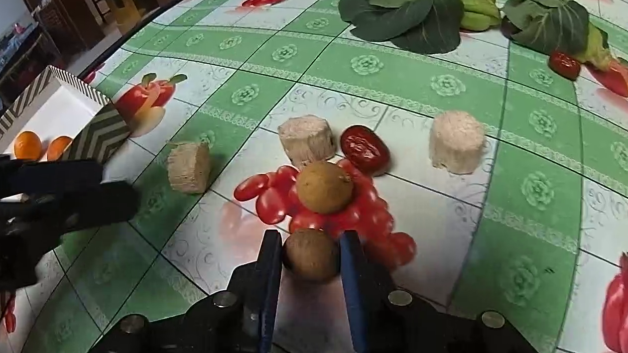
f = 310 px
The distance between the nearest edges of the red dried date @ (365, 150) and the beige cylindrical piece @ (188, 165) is 7cm.
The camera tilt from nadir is 36 deg.
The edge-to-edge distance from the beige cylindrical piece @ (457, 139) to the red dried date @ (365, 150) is 2cm.
